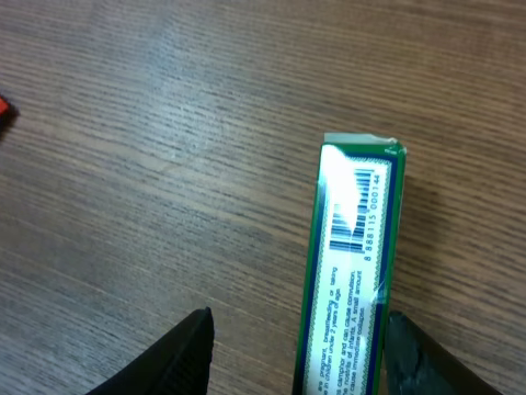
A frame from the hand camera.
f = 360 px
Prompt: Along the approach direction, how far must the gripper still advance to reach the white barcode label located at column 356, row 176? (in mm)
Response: 19

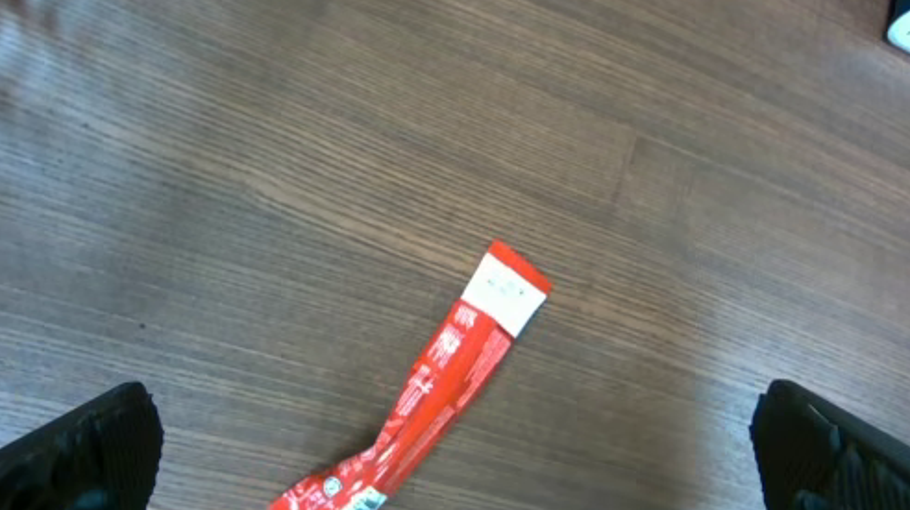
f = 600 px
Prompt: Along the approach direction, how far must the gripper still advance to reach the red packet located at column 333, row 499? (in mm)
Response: 92

